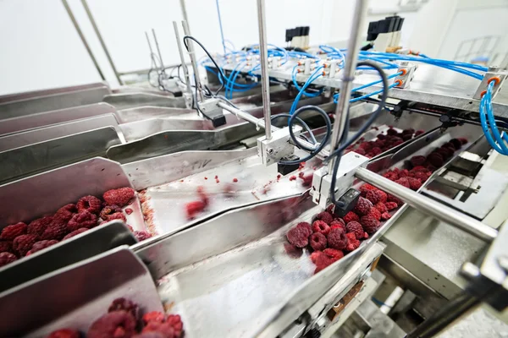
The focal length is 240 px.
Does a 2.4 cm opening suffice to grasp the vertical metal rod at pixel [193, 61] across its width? Yes.
